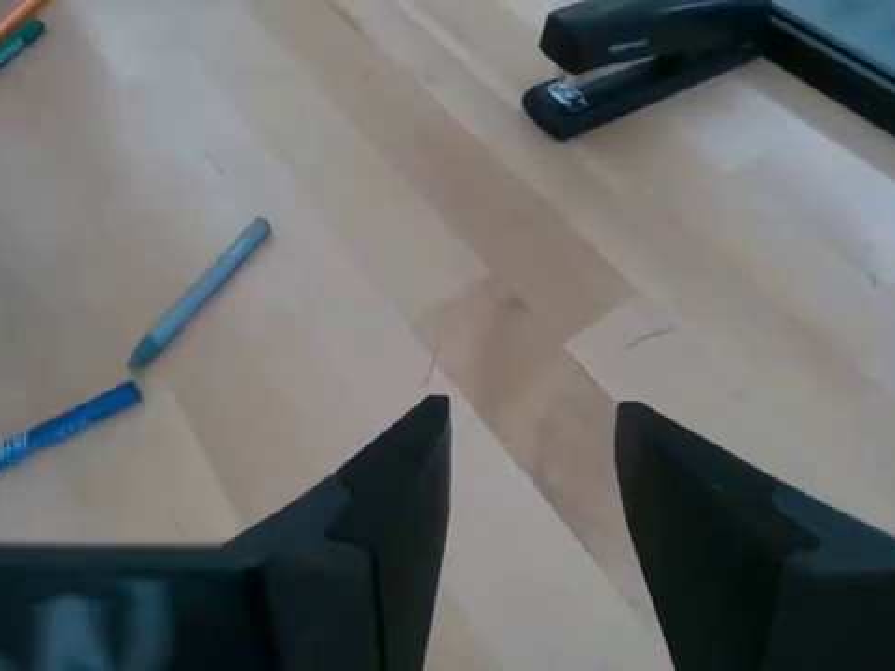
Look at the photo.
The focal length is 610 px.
Operator: Relative to the blue crayon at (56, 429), is steering to the right a move toward or away from it?
[A] away from
[B] toward
Robot: A
Operator: Nudging the black stapler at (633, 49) so it sits nearer the image's vertical centre line means moving it which way, right or left?
[A] right
[B] left
Robot: B
Operator: Reading the scene left to right like a line of text, which comes first, the blue crayon or the black stapler?
[A] the black stapler
[B] the blue crayon
Robot: B
